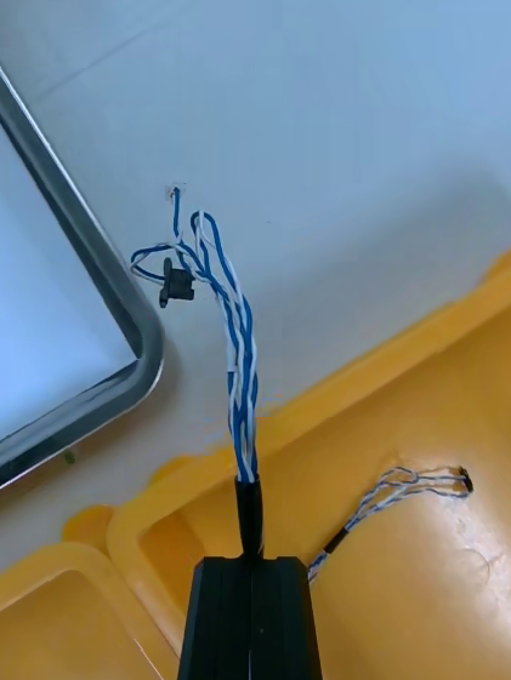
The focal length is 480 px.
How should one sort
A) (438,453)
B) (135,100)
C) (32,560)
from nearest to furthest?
(32,560)
(135,100)
(438,453)

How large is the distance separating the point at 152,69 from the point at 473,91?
0.641 ft

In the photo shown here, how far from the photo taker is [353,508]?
304 mm

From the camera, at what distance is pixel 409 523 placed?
30.6cm

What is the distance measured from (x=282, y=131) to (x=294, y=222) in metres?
0.06

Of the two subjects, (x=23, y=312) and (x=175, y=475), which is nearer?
(x=175, y=475)

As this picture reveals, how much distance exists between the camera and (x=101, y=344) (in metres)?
0.29

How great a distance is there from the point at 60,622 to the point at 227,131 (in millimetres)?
325

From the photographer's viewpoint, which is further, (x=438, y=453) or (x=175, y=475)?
(x=438, y=453)

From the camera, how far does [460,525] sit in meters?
0.31

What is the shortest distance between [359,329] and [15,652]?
30.1 cm

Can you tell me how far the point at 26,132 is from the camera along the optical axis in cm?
27.6

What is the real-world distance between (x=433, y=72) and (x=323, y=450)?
24.2cm

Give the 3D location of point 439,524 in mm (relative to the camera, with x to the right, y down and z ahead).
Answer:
(118, 119, 307)

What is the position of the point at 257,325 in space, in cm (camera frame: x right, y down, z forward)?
(0.2, -0.9, 29.5)

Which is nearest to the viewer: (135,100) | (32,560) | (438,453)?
(32,560)

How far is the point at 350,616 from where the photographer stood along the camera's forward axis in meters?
0.31

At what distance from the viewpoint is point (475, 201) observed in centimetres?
29.5

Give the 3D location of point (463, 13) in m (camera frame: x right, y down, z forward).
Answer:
(0.126, -0.198, 0.287)

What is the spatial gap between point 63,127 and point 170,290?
0.12 metres

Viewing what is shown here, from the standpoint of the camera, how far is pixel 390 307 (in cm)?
29.7

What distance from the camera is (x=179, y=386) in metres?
0.30

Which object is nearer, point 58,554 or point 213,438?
point 58,554
